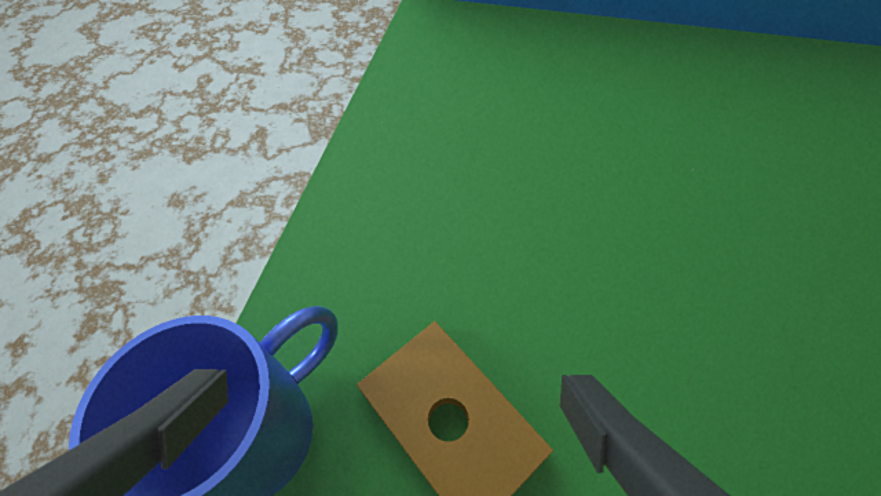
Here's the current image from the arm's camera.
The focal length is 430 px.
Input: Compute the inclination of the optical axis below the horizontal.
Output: approx. 58°
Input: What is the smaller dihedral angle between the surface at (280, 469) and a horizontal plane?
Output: approx. 87°
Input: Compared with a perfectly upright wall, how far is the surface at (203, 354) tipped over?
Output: approx. 2°
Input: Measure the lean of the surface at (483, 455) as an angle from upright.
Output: approx. 90°
